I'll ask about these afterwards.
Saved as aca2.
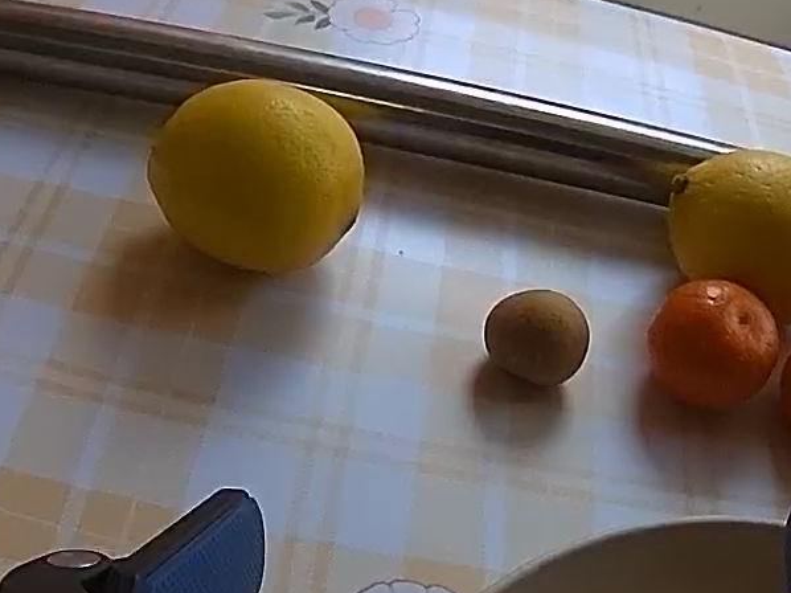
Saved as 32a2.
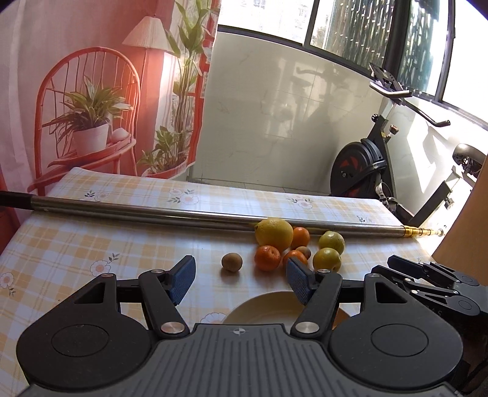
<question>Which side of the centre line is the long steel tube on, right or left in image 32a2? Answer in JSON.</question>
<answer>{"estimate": "right"}</answer>
